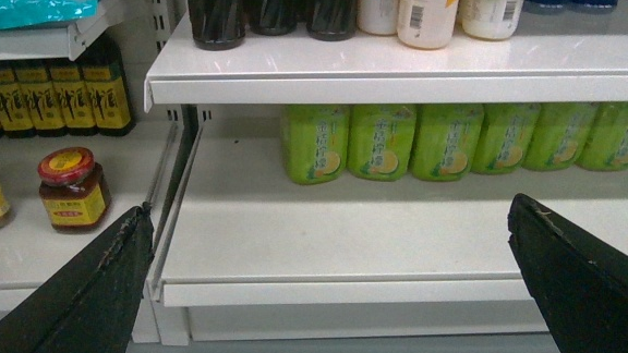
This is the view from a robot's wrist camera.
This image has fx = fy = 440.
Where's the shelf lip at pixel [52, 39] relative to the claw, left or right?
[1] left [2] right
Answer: 1
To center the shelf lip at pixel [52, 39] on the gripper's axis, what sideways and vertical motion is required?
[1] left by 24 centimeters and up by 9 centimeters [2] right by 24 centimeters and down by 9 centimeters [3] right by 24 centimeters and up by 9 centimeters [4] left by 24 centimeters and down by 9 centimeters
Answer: 4
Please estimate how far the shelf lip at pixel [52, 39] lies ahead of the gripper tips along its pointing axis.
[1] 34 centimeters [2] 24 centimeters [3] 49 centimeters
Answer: 1
